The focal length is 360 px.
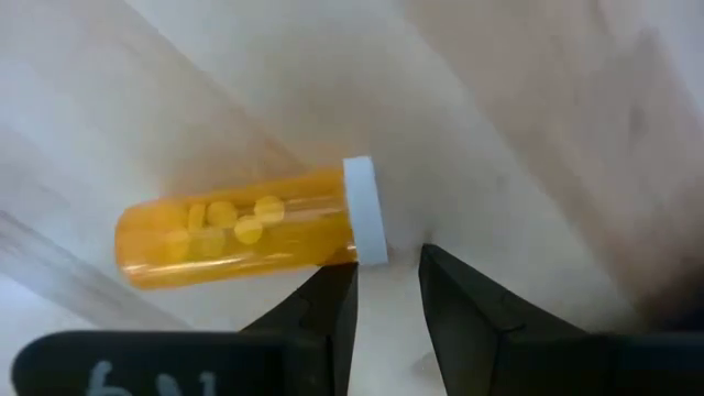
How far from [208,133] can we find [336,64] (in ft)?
0.119

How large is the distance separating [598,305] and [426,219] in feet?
0.242

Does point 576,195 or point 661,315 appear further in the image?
point 661,315

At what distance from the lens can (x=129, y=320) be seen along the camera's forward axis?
0.108 meters

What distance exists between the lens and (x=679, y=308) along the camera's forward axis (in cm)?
12.7

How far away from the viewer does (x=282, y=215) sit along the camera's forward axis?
8.7 cm

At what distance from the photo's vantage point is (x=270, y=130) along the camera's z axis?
3.55 inches

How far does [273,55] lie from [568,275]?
0.368 ft

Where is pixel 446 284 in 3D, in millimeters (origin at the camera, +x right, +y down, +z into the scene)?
(20, 19, 81)

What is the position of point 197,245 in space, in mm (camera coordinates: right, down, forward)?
(-39, 11, 86)

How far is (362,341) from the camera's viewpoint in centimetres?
11.9

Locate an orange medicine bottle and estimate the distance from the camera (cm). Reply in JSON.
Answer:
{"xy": [243, 230], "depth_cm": 8.6}

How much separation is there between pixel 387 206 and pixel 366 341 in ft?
0.163

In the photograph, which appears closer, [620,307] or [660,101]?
[660,101]

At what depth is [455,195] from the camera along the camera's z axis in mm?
102

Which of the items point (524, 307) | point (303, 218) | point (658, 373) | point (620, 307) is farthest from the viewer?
point (620, 307)

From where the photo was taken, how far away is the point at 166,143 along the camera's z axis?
8.9cm

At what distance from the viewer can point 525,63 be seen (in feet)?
0.294
